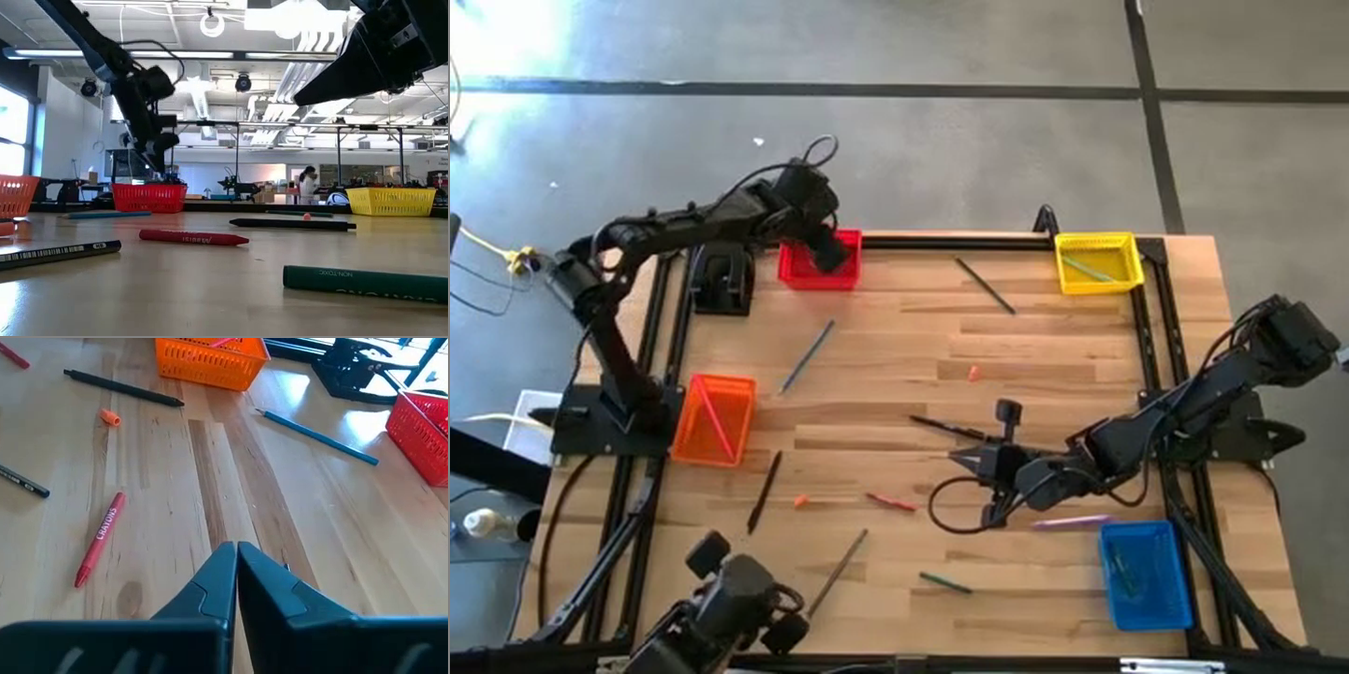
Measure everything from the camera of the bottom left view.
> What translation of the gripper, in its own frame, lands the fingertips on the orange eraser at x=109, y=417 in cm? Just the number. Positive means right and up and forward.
-11.4, 2.3, 23.5
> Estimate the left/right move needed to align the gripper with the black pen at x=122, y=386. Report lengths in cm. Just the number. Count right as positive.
-11.2
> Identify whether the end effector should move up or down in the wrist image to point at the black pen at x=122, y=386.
up
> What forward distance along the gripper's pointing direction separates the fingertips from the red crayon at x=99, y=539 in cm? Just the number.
10.8
